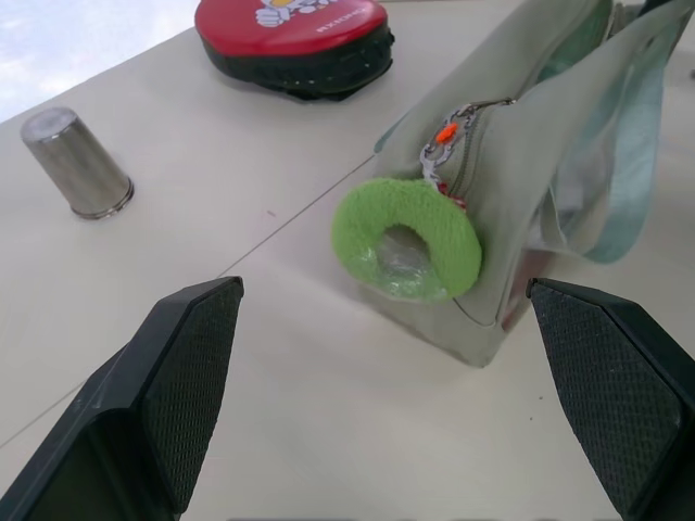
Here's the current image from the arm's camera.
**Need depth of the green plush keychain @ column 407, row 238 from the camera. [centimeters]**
Roughly 19.5 cm.

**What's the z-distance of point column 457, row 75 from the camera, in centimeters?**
Estimated at 21.3 cm.

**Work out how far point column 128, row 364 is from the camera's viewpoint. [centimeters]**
It's about 6.4 cm away.

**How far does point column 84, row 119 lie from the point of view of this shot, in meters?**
That's 0.482 m.

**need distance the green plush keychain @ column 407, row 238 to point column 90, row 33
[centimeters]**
~70.9 cm

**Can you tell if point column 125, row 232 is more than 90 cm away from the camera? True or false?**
False

